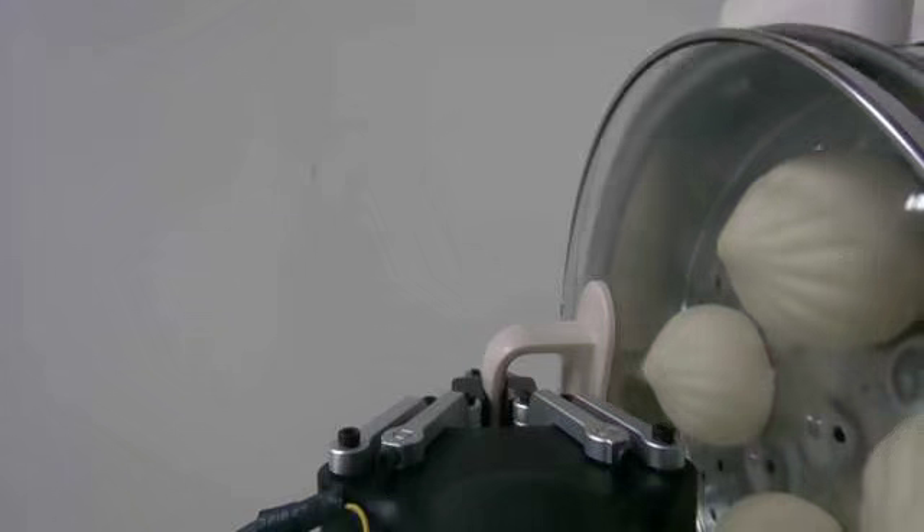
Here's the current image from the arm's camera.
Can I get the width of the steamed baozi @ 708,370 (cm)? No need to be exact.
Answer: 6
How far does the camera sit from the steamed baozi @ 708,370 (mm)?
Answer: 240
